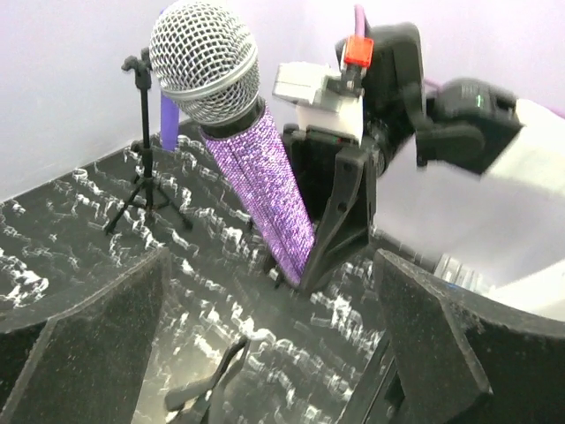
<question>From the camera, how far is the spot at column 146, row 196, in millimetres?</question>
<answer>669 millimetres</answer>
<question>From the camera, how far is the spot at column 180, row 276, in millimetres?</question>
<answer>626 millimetres</answer>
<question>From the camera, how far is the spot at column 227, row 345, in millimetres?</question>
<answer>560 millimetres</answer>
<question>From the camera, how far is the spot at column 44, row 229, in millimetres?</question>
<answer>629 millimetres</answer>
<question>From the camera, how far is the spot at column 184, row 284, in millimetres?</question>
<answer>617 millimetres</answer>
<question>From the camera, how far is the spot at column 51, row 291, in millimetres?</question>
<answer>555 millimetres</answer>
